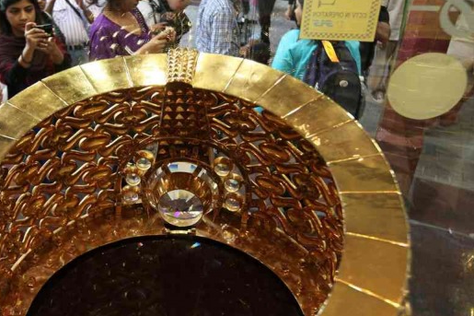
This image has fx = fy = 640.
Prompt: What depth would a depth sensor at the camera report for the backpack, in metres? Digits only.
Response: 3.26

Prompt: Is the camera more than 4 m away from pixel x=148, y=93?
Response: nope

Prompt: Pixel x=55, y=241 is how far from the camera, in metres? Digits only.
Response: 2.63

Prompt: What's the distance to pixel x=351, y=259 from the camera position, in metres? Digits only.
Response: 1.94

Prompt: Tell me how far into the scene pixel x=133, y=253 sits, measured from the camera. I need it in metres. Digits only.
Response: 2.62

